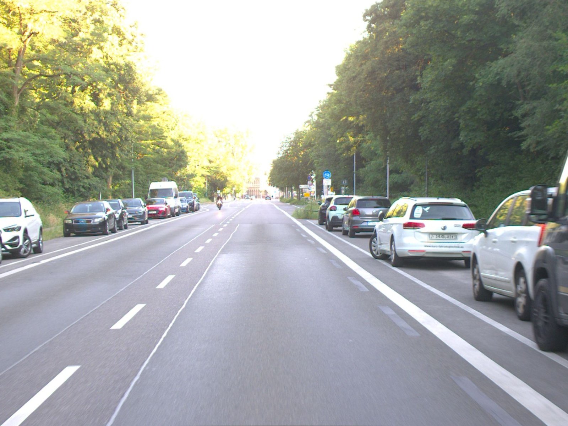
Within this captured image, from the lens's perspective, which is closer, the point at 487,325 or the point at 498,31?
the point at 487,325

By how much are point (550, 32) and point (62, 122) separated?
138ft

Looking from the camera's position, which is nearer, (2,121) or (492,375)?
(492,375)

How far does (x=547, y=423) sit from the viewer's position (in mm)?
8274

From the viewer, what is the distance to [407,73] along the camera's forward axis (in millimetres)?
55129

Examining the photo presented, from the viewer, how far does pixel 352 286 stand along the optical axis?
19.8 meters

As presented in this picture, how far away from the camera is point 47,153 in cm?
7714

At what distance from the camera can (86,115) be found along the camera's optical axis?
71.6 meters

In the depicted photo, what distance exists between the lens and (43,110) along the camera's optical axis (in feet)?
250

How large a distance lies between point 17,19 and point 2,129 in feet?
25.3

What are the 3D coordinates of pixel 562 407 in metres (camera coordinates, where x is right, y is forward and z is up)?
(2.06, 9.03, -1.43)

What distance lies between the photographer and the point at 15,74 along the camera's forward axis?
74.9 metres

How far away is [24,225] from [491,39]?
735 inches

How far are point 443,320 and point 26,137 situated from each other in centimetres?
5565

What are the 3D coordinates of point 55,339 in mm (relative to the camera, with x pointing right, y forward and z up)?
(-2431, 12923, -1332)

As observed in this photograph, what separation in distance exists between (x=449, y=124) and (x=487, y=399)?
43322 millimetres

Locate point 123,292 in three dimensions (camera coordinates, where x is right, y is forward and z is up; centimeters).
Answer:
(-255, 1930, -125)

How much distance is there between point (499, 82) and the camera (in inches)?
1634

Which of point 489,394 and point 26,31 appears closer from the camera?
point 489,394

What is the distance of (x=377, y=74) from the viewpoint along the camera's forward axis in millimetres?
55698

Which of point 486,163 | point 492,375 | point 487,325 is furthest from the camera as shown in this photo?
point 486,163

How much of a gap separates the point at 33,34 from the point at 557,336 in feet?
190

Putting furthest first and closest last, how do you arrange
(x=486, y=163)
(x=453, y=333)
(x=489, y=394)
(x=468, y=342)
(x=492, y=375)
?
(x=486, y=163), (x=453, y=333), (x=468, y=342), (x=492, y=375), (x=489, y=394)
